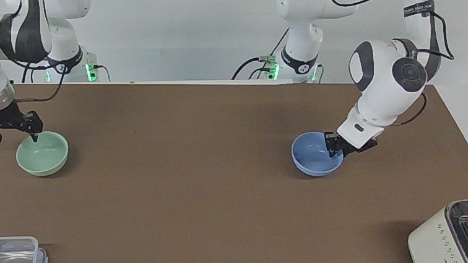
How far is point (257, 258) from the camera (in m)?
0.91
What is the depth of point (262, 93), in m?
1.24
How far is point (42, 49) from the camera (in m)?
0.81
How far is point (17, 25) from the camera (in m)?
0.78
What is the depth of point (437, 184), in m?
1.05
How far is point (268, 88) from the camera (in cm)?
124.8
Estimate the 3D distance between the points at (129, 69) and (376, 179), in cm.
136.3
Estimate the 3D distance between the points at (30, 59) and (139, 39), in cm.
110.9
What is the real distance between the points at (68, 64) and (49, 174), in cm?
44.9
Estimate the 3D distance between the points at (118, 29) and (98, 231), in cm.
115.4
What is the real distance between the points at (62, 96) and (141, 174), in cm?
40.1
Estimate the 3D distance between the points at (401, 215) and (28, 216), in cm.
95.9
